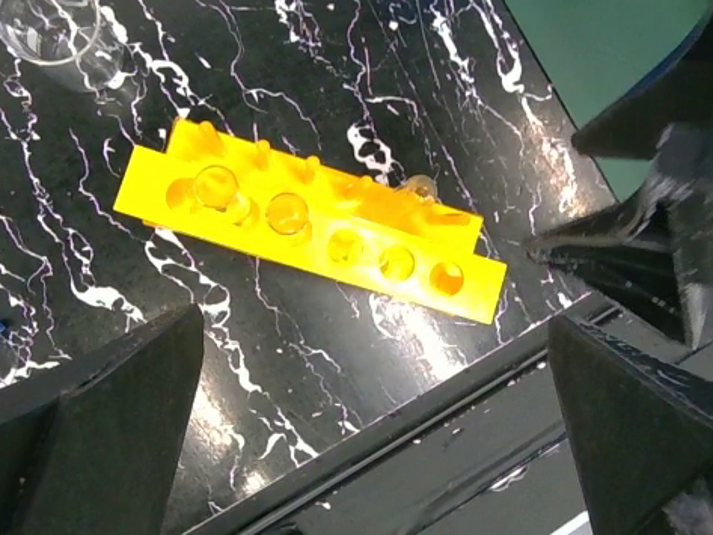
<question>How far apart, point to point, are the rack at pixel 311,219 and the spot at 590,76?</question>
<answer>0.273 m</answer>
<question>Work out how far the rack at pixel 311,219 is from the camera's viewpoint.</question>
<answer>0.343 m</answer>
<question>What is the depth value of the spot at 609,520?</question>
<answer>0.110 m</answer>
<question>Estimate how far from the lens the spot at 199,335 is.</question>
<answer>0.149 m</answer>
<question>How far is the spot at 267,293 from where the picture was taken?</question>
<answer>0.430 m</answer>
